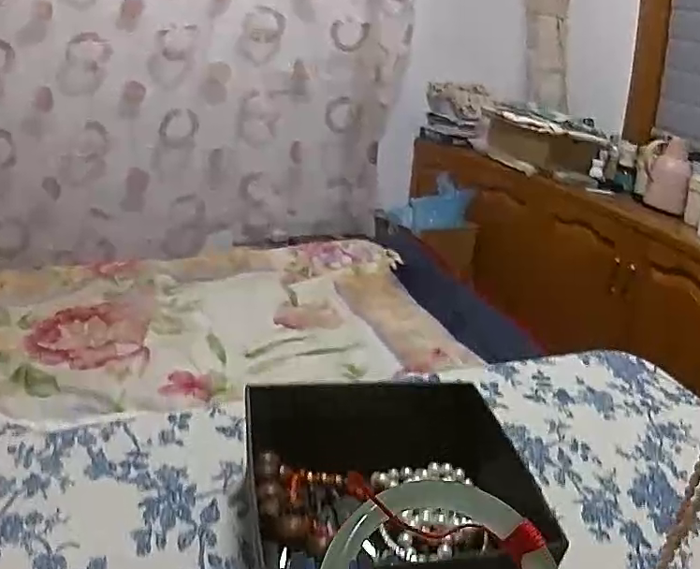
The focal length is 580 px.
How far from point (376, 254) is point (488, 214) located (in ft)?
2.191

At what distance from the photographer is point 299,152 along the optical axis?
2.184 metres

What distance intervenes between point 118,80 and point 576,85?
5.531 feet

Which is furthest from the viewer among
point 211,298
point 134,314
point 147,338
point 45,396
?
point 211,298

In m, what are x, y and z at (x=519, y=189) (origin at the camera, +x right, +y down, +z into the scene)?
(0.563, -0.338, 1.875)

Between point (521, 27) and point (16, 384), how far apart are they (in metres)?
2.302

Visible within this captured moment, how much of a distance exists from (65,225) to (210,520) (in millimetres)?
1906

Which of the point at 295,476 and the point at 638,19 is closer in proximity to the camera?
the point at 295,476

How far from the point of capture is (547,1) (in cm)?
200.2

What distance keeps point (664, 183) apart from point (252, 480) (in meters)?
1.739

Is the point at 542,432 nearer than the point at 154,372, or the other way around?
the point at 542,432

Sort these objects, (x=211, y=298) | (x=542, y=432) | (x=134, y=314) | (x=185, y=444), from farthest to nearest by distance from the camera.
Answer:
(x=211, y=298) → (x=134, y=314) → (x=542, y=432) → (x=185, y=444)

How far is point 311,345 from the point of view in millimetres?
1061

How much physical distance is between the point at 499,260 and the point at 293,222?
81.1 cm

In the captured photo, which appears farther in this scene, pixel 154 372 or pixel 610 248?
pixel 610 248

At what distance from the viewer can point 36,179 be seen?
1791mm

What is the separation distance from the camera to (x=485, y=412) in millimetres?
299

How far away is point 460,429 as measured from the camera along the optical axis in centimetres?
31.7

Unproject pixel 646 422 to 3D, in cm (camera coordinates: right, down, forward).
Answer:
(23.8, 9.8, 40.7)

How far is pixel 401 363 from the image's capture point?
1.023m

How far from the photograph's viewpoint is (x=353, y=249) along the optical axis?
1.550 metres

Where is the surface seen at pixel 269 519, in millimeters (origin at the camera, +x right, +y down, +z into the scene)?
(-32, 90, 208)

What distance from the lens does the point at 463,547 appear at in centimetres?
25.0
